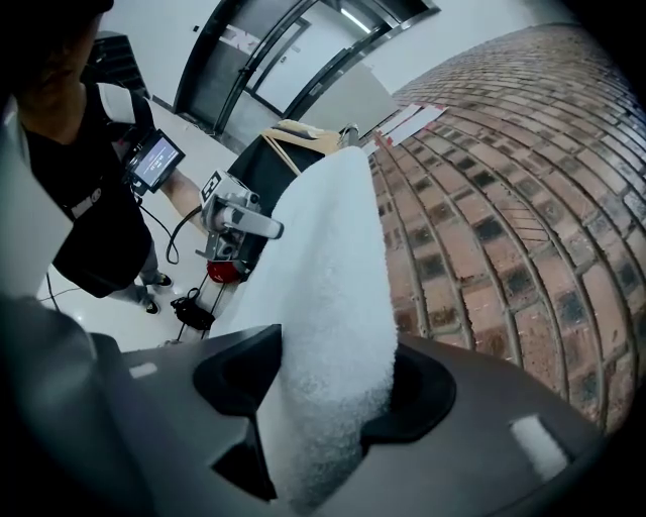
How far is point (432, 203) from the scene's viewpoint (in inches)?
11.24

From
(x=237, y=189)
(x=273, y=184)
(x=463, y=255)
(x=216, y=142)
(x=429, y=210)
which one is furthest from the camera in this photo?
(x=216, y=142)

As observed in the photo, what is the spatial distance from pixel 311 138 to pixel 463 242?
1.575 feet

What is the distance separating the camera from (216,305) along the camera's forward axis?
1.095 meters

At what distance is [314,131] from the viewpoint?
441 mm

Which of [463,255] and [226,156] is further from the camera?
[226,156]

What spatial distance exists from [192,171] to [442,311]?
2348mm

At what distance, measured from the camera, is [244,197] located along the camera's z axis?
24.7 centimetres

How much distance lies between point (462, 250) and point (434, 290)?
0.081 metres

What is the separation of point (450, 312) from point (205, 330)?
1.463 metres

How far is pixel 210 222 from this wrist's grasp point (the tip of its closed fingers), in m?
0.224

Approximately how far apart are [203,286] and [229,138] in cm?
225.9

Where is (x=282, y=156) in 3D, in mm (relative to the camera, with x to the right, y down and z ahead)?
(-136, -323, 438)

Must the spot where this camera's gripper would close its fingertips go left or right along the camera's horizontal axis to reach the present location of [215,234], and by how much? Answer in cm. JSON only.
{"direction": "left", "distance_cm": 17.0}

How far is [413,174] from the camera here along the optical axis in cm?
37.3

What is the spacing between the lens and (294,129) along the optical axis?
0.426 m

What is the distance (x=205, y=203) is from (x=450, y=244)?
0.415 meters

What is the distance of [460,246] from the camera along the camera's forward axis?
20.4 cm

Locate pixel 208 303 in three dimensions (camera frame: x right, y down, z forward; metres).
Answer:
(-0.963, 0.405, 1.065)

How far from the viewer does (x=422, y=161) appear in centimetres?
36.7

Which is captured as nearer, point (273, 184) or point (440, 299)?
point (440, 299)

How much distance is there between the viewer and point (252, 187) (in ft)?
1.709

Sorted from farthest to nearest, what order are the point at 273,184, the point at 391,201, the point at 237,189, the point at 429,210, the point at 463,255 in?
the point at 273,184, the point at 391,201, the point at 429,210, the point at 237,189, the point at 463,255

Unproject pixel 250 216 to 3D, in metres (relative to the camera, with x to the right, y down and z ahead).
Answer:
(-0.098, -0.052, 0.191)

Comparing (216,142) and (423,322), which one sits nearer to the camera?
(423,322)

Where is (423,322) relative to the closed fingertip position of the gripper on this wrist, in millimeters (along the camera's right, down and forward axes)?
(160, 51, 93)

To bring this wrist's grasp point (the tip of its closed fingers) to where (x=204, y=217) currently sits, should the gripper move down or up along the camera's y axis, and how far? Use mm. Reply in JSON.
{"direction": "up", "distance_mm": 113}
